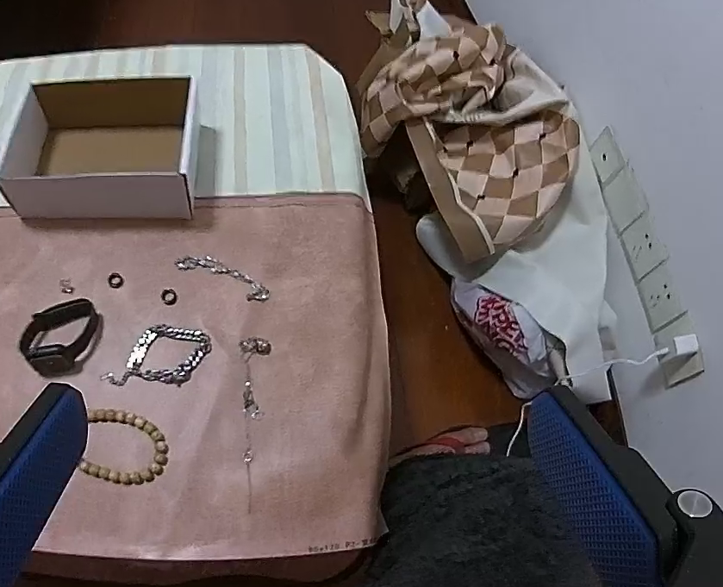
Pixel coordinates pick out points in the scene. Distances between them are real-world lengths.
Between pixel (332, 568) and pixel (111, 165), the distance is 43 centimeters.
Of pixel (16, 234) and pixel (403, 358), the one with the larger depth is pixel (403, 358).
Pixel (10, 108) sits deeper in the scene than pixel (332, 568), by 10 centimeters.
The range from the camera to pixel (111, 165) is 48 centimeters.
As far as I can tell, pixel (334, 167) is 52 centimeters from the camera.
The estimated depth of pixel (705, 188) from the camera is 63 centimeters.
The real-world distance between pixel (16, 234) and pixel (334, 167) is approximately 33 centimeters.
